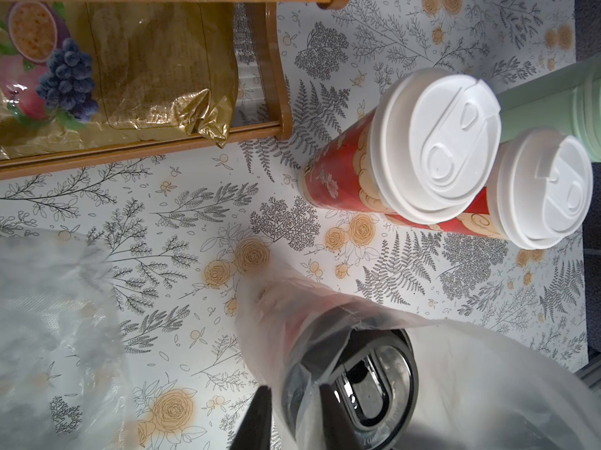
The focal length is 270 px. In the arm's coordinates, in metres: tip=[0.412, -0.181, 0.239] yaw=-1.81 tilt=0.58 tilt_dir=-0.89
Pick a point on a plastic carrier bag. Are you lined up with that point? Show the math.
Plastic carrier bag: pixel (14, 408)
Where the gripper would land: (217, 288)
Error right in the picture ≈ -0.175 m
Error up in the picture ≈ -0.089 m
Picture right, in the arm's axes = (cos(yaw), sin(yaw)) = (cos(-1.81), sin(-1.81)) = (-0.237, -0.972)
Picture up, in the arm's axes = (-sin(yaw), cos(yaw)) = (0.972, -0.237)
Move = error right * picture right + error up * picture up = -0.175 * (-0.237, -0.972) + (-0.089) * (0.972, -0.237) = (-0.045, 0.191) m
Goal = tip + move = (0.412, -0.181) + (-0.045, 0.191) = (0.367, 0.010) m
Distance to move = sqrt((-0.045)^2 + 0.191^2) = 0.196 m
Lined up (within 0.02 m)? 0.196 >= 0.02, so no
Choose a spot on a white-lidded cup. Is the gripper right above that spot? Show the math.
White-lidded cup: pixel (409, 161)
Where the gripper would land: (217, 288)
Error right in the picture ≈ 0.084 m
Error up in the picture ≈ 0.090 m
Picture right, in the arm's axes = (cos(yaw), sin(yaw)) = (cos(-1.81), sin(-1.81)) = (-0.237, -0.972)
Picture up, in the arm's axes = (-sin(yaw), cos(yaw)) = (0.972, -0.237)
Move = error right * picture right + error up * picture up = 0.084 * (-0.237, -0.972) + 0.090 * (0.972, -0.237) = (0.068, -0.103) m
Goal = tip + move = (0.412, -0.181) + (0.068, -0.103) = (0.480, -0.284) m
Distance to move = sqrt(0.068^2 + (-0.103)^2) = 0.123 m
Lined up (within 0.02 m)? 0.123 >= 0.02, so no
